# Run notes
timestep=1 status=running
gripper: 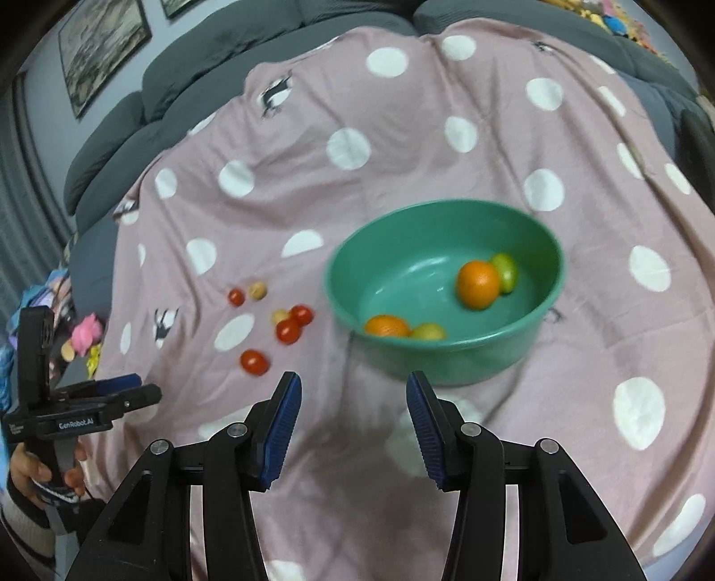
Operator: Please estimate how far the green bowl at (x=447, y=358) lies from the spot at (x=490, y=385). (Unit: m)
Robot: 0.066 metres.
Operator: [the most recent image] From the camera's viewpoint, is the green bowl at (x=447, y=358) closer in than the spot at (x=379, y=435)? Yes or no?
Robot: Yes.
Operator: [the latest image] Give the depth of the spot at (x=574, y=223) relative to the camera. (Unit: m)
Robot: 0.273 metres.
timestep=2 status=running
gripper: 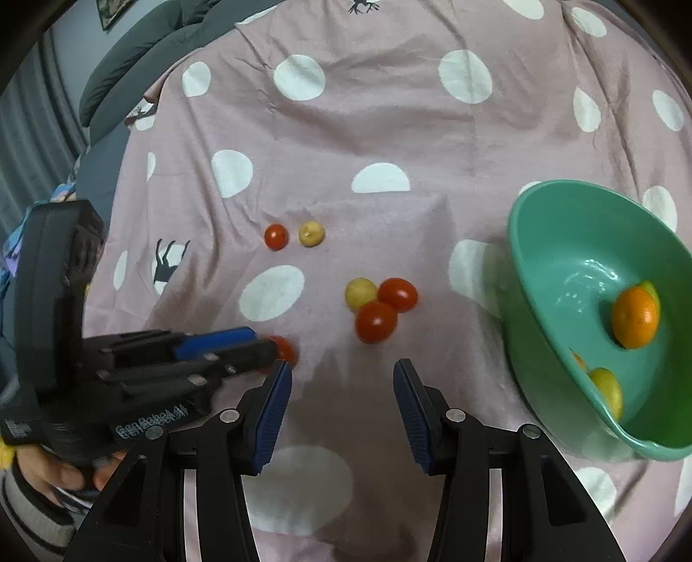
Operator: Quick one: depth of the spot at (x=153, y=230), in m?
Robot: 0.294 metres.
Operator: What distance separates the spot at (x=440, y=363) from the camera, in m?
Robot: 0.145 metres.
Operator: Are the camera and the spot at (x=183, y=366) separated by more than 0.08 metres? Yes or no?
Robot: Yes.
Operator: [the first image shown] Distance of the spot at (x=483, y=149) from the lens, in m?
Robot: 0.372 metres.
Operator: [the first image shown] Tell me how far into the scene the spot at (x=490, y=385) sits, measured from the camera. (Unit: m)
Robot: 0.190 metres.
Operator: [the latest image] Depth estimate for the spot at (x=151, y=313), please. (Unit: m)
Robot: 0.219 metres.
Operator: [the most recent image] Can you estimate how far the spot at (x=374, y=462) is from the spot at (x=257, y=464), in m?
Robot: 0.084 metres.
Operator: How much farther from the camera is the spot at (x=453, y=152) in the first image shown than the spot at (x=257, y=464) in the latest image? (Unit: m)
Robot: 0.330 metres.
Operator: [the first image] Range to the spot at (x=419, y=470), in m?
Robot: 0.159 metres.
